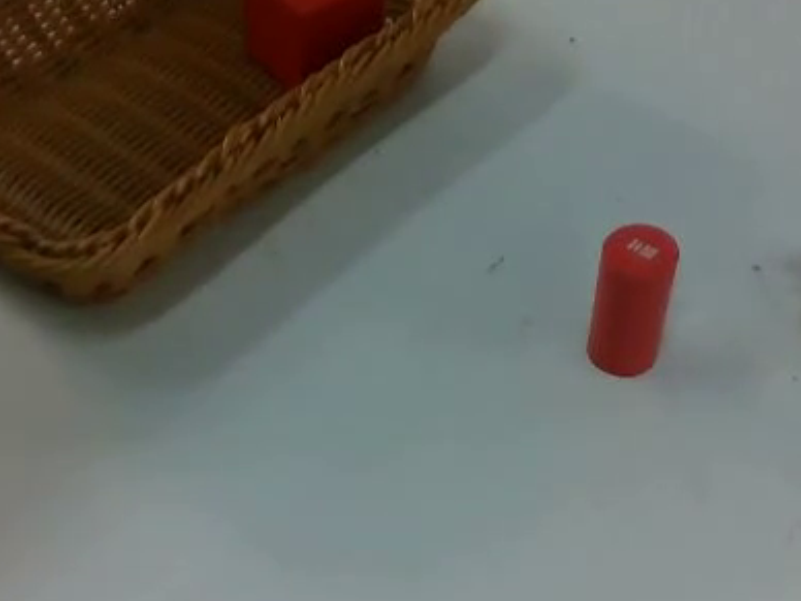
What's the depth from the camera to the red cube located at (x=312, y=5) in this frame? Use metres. 0.580 m
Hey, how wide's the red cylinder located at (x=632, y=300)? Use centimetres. 2.9 cm
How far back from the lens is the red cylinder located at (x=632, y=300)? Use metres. 0.481 m
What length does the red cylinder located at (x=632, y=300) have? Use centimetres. 6.5 cm
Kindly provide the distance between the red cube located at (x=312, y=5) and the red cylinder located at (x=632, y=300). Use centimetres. 21.4 cm
